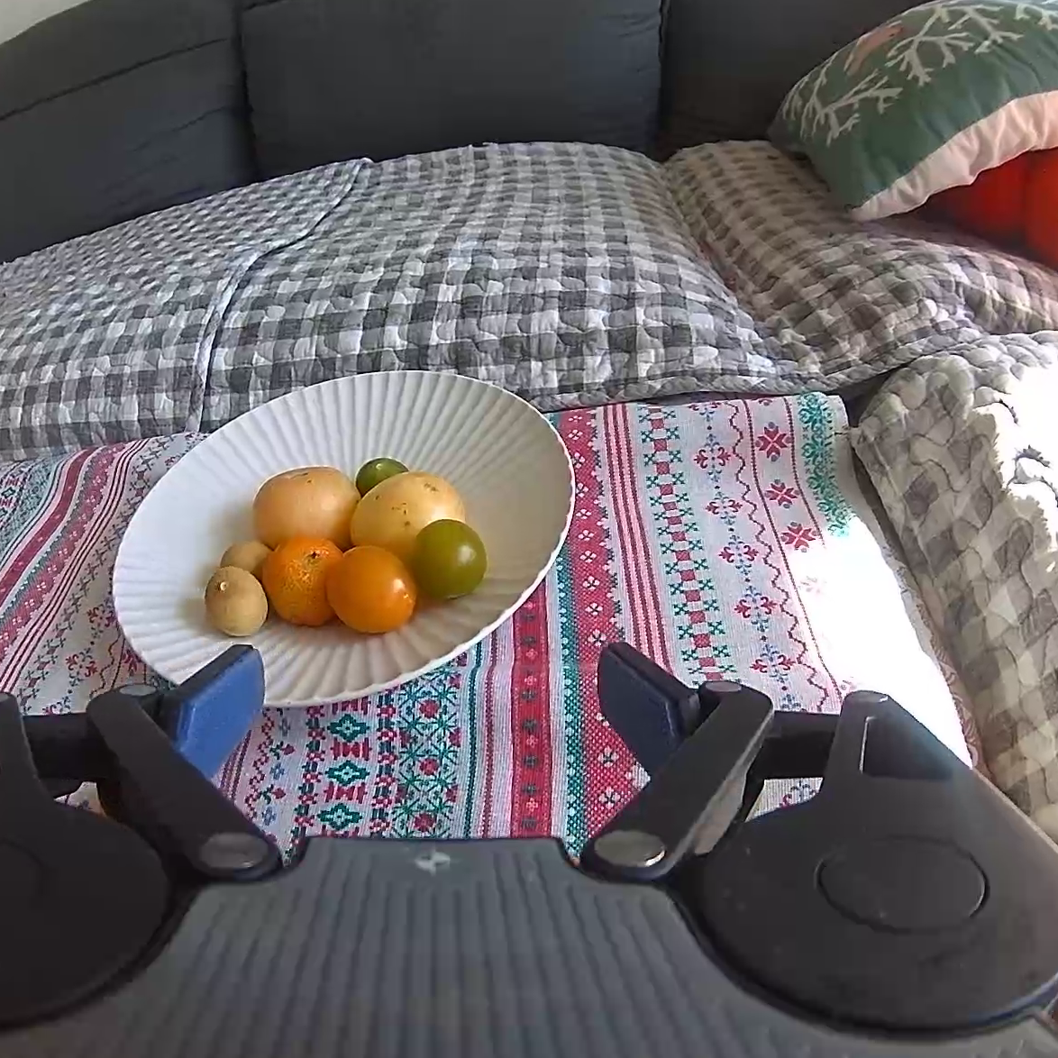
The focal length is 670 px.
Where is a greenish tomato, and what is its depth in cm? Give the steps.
Position in the image: (447, 560)
Edge pixels: (448, 519), (448, 598)
Span in the image = 598 − 519 = 79 px
Real span ≈ 3.0 cm
Depth = focal length × real span ÷ span in the image = 670 × 3.0 ÷ 79 = 25.4 cm
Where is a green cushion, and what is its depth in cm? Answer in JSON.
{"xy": [918, 67], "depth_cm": 28.5}
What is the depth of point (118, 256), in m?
0.690
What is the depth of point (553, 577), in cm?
28.5
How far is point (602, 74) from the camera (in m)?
0.663
